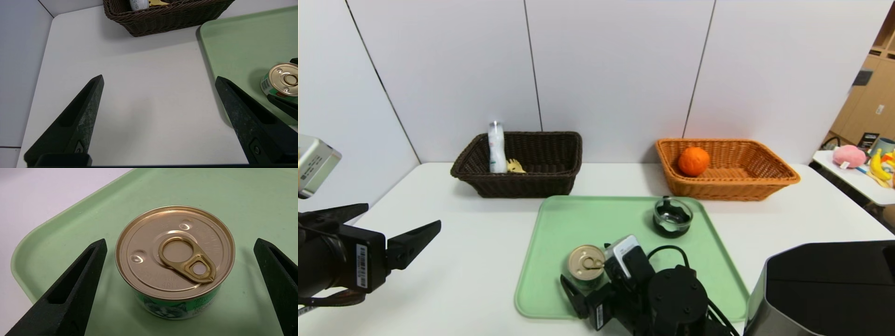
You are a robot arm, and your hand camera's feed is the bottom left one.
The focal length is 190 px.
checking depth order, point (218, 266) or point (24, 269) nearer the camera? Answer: point (218, 266)
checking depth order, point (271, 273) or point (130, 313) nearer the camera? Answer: point (271, 273)
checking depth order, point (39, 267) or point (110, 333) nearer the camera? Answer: point (110, 333)
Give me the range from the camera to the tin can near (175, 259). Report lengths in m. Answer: ~0.104 meters
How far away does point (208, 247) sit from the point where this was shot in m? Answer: ~0.104 meters
